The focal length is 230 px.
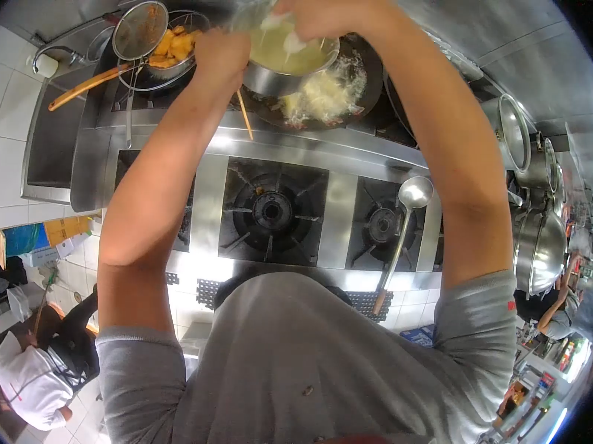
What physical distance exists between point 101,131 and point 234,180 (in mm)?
520

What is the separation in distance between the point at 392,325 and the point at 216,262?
5.206 ft

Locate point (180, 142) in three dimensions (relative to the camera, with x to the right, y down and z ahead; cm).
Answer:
(-11.7, -8.1, 20.1)

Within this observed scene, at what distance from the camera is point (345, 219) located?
0.712 m

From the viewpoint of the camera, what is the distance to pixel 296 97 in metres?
0.473

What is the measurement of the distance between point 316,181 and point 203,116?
48.8 cm

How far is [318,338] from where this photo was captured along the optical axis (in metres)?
0.246

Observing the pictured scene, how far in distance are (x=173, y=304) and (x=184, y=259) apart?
406 millimetres

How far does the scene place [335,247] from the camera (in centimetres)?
71.1

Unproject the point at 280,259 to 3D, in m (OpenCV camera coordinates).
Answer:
(-0.049, 0.115, 0.686)

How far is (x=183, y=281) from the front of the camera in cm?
142.6

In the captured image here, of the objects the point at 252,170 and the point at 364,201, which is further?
the point at 364,201

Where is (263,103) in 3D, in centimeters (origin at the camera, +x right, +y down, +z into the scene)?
(-6.9, -26.5, 45.7)

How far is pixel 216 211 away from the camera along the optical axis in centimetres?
65.1

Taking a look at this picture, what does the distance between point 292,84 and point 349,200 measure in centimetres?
42.4

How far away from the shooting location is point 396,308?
1741mm

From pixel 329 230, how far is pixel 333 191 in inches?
4.83

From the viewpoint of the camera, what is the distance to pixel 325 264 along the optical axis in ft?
2.338

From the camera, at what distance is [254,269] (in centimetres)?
69.2
